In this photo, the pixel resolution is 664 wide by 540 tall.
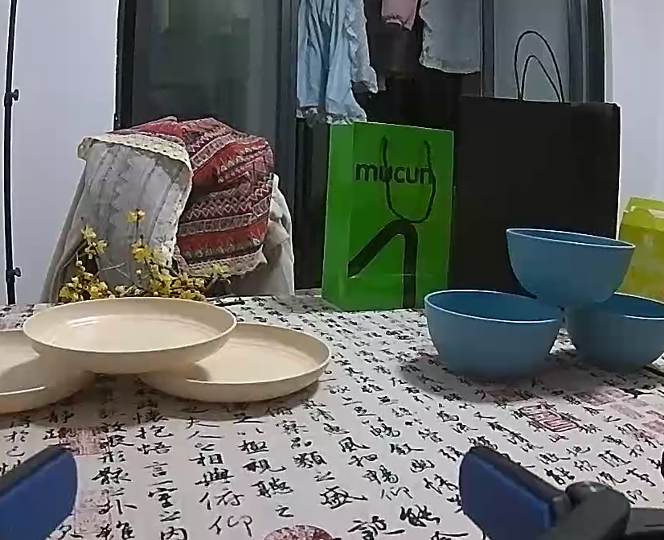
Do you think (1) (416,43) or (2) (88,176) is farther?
(1) (416,43)

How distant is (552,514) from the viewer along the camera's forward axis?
9.5cm

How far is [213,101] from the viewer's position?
228.8cm

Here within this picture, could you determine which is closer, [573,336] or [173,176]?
[573,336]

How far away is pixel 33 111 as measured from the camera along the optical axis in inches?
73.54

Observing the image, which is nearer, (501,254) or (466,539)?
(466,539)

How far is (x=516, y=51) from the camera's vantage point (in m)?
2.737

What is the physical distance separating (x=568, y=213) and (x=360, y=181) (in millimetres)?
320

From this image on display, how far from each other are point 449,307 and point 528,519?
0.577 metres

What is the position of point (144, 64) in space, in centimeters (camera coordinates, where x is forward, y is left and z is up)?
(212.3, 69.8, 79.1)

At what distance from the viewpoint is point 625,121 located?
2.887 meters

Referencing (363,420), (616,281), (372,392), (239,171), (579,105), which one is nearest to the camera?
(363,420)

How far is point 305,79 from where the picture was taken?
2.895m

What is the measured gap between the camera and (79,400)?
1.587 ft

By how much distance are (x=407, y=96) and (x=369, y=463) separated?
309.8cm

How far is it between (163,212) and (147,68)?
1182 millimetres

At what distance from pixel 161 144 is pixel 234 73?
43.85 inches

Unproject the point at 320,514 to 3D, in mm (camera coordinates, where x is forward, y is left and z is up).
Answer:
(344, 5, -147)

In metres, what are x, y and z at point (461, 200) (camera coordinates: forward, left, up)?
(0.910, -0.199, 0.107)

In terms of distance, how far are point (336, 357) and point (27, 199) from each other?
5.422 feet

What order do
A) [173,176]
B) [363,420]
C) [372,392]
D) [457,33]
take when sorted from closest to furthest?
[363,420] < [372,392] < [173,176] < [457,33]

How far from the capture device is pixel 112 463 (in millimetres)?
381

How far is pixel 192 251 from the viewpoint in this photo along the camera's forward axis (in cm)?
133.8
